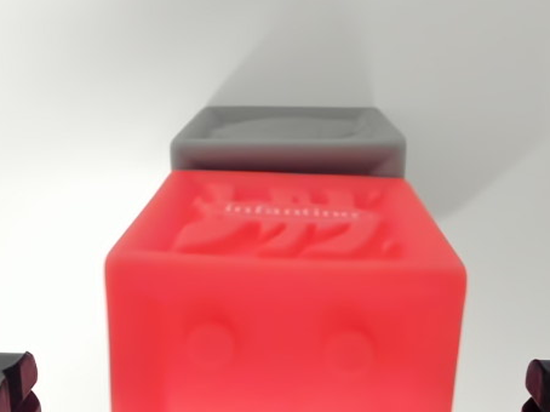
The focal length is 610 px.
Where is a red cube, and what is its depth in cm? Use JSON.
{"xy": [285, 305], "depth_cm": 9.5}
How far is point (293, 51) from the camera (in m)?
0.185
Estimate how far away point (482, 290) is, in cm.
20.7
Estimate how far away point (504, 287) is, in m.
0.207
